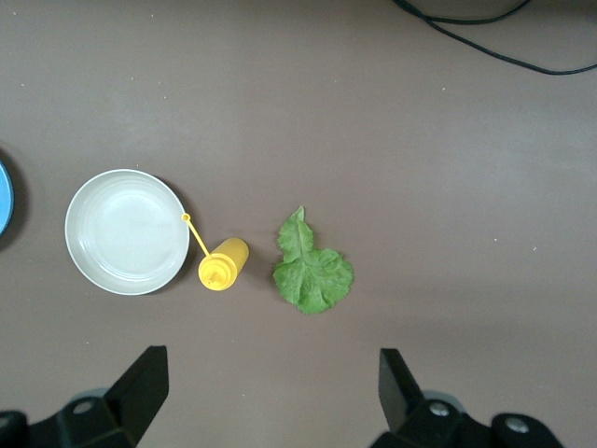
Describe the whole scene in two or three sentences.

A white plate, a small yellow bottle with a thin spout and a green leaf lie in a row on a plain greyish-brown surface. Part of a blue object shows at the left edge, and a black cable crosses the top right corner. Two black gripper fingers reach in from the bottom of the view.

Measure the width of the beige plate seen at (127, 177) from the image.

199 millimetres

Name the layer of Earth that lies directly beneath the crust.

The mantle

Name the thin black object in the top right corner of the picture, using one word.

Cable

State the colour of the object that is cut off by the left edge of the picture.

The object cut off by the left edge is blue.

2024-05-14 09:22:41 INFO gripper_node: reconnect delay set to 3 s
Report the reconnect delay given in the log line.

The reconnect delay is 3 s.

